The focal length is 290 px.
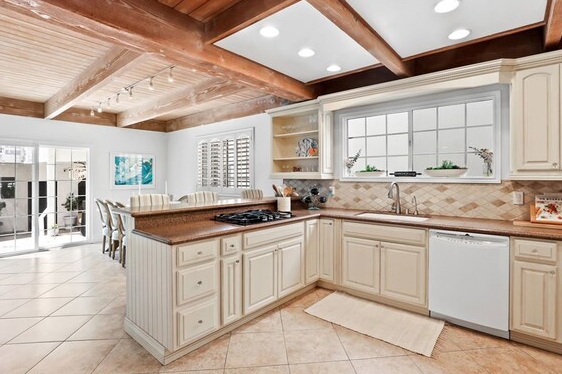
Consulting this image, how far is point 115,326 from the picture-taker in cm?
279

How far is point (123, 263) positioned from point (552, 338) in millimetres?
5171

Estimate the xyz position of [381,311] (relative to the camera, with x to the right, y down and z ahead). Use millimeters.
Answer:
(1035, 1274, 2966)

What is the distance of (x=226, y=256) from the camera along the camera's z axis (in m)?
2.54

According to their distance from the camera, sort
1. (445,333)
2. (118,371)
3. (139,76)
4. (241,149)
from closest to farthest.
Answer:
(118,371) → (445,333) → (139,76) → (241,149)

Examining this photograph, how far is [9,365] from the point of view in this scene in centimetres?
224

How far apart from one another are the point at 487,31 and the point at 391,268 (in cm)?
237

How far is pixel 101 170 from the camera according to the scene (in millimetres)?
6280

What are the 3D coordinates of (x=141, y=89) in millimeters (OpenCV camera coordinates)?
(-2235, -1571, 4622)

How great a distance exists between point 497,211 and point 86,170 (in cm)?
710

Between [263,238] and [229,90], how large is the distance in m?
2.37

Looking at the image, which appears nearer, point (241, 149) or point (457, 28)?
point (457, 28)

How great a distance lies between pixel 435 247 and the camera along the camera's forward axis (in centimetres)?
271

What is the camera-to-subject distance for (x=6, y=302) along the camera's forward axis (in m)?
3.30

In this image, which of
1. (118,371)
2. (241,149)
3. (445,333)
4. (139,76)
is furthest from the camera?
(241,149)

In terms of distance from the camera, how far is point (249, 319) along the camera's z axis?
2.84 metres

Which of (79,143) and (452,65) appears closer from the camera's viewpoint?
(452,65)

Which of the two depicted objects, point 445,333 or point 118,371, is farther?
point 445,333

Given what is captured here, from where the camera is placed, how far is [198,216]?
9.87 ft

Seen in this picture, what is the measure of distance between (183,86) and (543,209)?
186 inches

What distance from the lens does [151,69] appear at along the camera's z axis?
3.69 meters

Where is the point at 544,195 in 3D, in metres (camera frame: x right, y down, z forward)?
(2.46, 0.08, 2.62)

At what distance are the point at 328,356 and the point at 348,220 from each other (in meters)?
1.44
